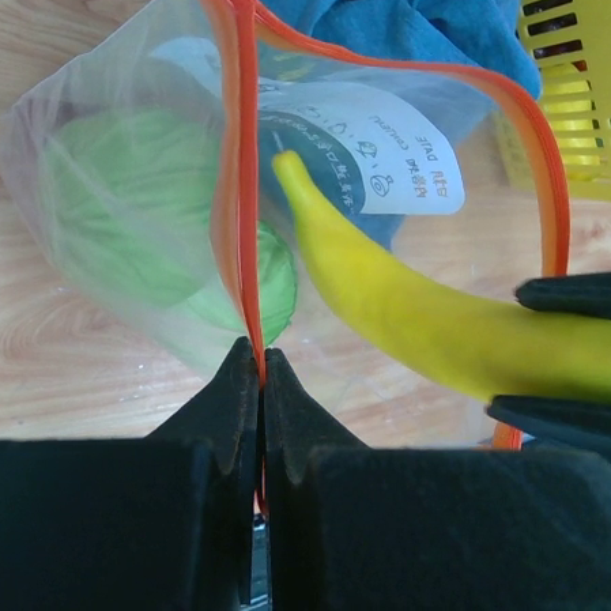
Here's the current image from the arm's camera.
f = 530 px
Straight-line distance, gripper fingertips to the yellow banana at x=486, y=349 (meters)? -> about 0.077 meters
